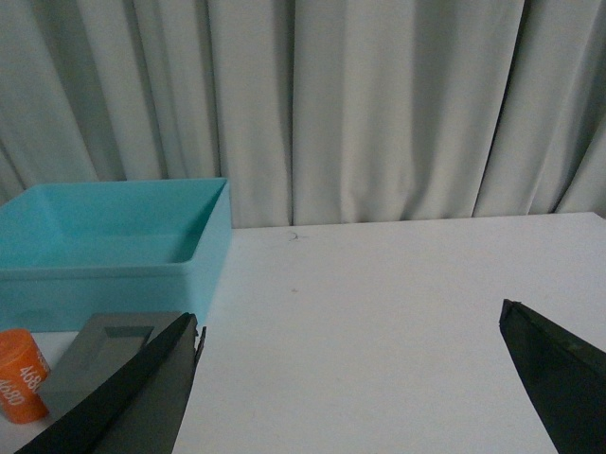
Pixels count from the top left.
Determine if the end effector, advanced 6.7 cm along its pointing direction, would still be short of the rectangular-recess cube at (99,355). yes
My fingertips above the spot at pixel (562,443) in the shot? yes
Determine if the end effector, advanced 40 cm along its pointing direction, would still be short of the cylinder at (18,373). no
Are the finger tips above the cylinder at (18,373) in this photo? yes
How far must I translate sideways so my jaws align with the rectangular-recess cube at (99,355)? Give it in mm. left 196
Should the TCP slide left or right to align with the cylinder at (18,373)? left
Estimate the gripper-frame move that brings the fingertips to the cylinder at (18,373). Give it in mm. left 264 / down 208 / forward 149
